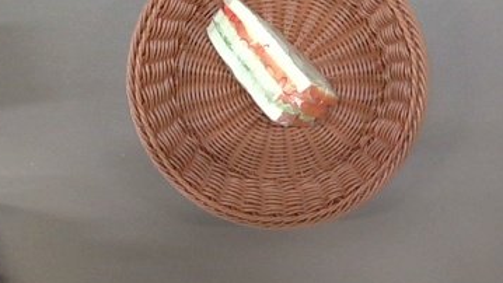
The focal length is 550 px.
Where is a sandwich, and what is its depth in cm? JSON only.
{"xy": [282, 81], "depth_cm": 46.0}
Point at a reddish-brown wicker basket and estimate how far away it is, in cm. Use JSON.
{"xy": [259, 173], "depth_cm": 59.3}
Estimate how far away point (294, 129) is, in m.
0.582
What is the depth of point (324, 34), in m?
0.547
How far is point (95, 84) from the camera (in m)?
0.583
